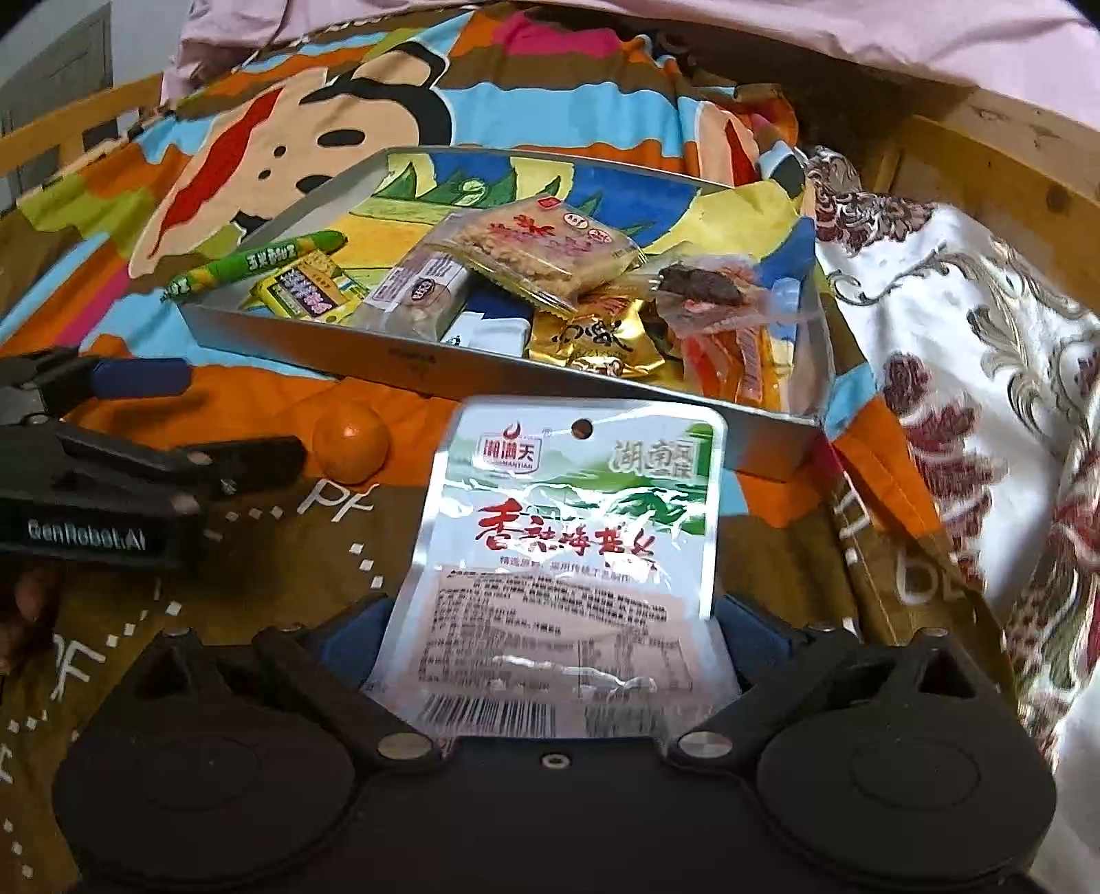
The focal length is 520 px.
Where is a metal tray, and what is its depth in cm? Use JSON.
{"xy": [412, 357], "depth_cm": 20.8}
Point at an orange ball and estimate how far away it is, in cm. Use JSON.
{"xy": [351, 452], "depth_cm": 19.1}
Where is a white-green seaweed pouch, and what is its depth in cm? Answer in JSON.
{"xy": [570, 542], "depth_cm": 14.3}
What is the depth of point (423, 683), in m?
0.109
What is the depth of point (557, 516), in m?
0.146
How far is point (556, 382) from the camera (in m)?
0.195
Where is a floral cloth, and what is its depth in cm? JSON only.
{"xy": [963, 344], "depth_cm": 18.1}
